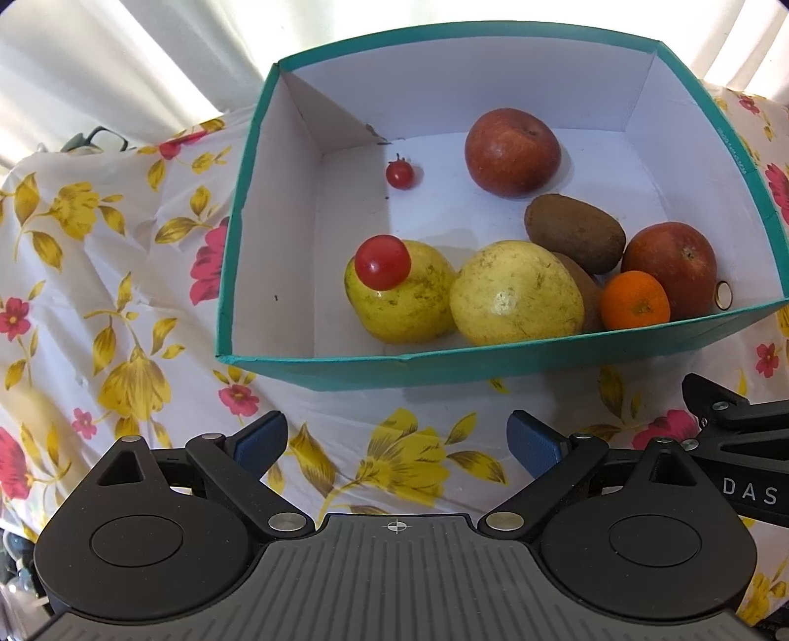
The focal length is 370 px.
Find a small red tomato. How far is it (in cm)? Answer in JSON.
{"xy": [382, 261], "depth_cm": 16.8}
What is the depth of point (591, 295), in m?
0.183
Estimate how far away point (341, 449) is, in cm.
22.7
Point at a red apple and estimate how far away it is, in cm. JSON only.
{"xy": [513, 154], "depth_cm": 20.5}
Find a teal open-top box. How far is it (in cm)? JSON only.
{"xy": [650, 150], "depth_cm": 22.4}
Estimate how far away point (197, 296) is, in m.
0.278
